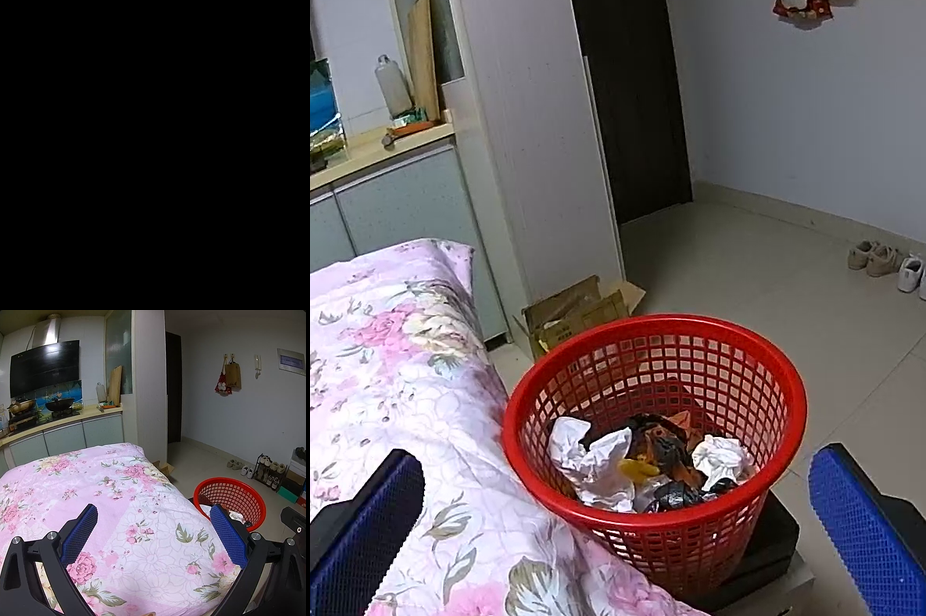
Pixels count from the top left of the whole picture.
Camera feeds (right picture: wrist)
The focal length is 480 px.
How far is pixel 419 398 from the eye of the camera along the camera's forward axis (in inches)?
12.87

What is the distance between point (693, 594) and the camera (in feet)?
1.130

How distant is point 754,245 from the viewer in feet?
6.669

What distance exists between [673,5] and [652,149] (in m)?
0.798

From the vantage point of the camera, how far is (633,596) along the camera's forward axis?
23.2cm

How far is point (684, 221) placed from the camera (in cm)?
238.4

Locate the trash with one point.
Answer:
(645, 461)

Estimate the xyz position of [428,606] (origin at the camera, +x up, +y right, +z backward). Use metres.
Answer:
(-0.143, -0.092, -0.187)

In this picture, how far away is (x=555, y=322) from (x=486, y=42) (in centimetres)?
75.0

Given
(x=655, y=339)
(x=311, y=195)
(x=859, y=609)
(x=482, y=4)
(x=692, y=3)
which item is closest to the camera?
(x=655, y=339)

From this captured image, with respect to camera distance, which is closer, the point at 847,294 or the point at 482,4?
the point at 482,4

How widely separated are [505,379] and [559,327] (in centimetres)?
35.5

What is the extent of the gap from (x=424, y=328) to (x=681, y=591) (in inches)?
12.64

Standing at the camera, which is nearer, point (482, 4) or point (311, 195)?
point (482, 4)

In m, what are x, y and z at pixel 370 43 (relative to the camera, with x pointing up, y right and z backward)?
(1.016, -0.942, -1.454)

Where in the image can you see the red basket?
[700, 355]

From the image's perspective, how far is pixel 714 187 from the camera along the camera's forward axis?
8.322 ft

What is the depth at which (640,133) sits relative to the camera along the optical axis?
2.349m

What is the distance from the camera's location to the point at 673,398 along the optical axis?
1.416 ft
